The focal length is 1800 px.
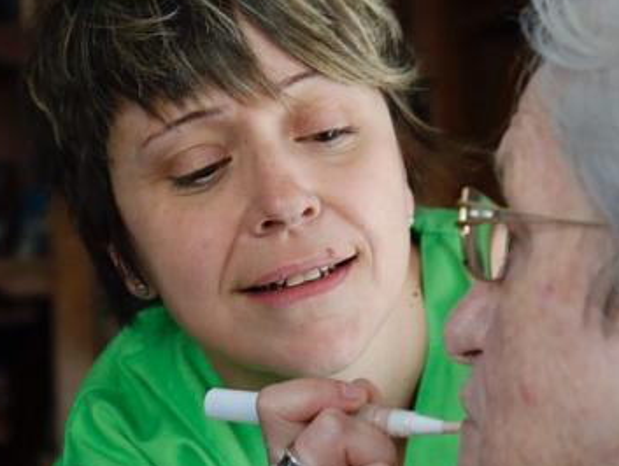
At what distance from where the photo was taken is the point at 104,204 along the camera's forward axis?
72.2 inches

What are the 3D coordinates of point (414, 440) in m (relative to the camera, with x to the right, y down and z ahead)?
(0.10, 0.20, 1.70)

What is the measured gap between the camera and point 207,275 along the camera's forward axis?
5.47 ft

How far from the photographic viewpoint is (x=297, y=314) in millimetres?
1606

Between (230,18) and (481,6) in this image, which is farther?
(481,6)

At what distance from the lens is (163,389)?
5.86 ft

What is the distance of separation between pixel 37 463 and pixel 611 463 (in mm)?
2942

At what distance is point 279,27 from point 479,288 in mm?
542

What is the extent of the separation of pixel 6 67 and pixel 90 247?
6.96 feet

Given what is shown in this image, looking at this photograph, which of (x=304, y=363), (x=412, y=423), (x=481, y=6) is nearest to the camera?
(x=412, y=423)

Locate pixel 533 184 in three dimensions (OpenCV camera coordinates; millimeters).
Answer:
(138, -30, 1102)

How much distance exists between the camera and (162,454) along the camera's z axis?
1.70 meters

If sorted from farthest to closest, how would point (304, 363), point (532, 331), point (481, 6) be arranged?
point (481, 6), point (304, 363), point (532, 331)

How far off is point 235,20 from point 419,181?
0.36m

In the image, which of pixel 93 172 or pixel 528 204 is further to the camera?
pixel 93 172

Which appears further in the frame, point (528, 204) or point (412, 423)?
point (412, 423)

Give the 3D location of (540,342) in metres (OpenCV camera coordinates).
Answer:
(0.14, 0.07, 1.09)

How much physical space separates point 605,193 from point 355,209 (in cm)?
61

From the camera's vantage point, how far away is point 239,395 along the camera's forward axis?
1467 mm

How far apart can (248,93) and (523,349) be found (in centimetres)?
60

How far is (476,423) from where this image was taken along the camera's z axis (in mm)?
1163

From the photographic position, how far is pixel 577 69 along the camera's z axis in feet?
3.53

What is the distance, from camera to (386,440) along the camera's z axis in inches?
53.7
